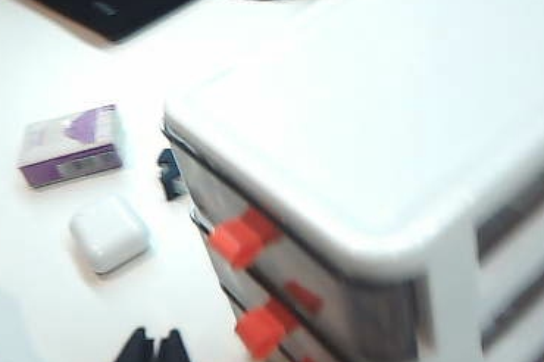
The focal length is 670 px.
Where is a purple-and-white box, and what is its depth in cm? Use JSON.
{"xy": [71, 146], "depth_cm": 50.4}
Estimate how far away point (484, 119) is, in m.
0.23
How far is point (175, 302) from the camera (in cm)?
39.4
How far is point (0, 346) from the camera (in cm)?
39.7
